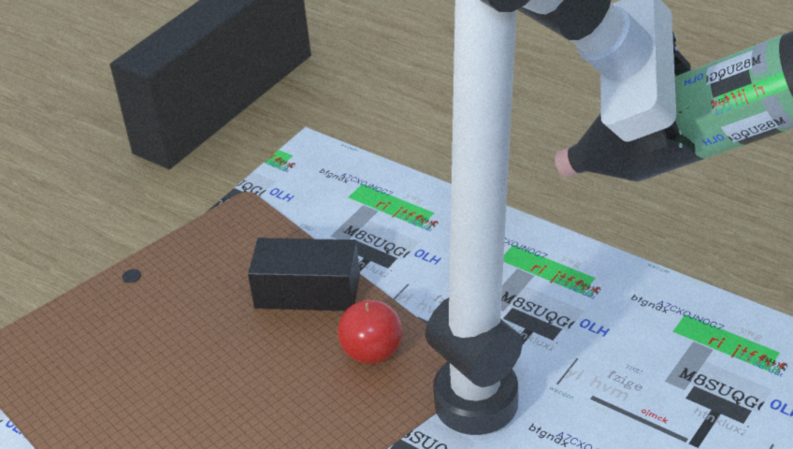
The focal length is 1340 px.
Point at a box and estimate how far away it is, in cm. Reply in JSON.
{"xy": [304, 274], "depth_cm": 144.6}
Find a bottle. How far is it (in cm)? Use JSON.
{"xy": [705, 115], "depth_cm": 128.5}
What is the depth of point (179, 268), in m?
1.548
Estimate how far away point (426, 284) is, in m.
1.503
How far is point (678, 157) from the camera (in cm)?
132.5
